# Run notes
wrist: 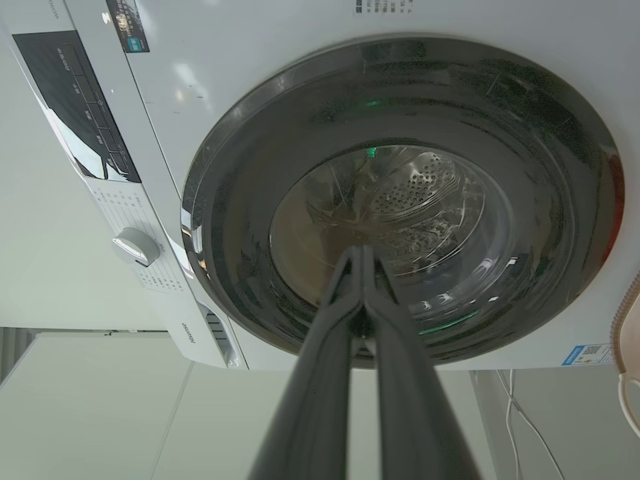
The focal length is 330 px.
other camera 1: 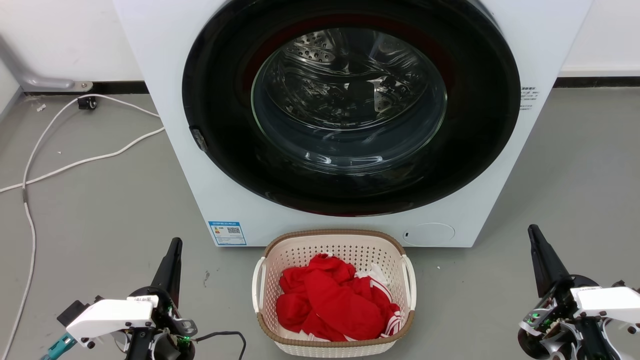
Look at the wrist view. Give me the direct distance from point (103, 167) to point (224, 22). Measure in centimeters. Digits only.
24.1
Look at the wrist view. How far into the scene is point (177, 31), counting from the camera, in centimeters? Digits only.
29.5
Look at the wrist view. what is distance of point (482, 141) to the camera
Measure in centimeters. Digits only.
28.5
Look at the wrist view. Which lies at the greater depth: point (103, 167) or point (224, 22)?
point (103, 167)
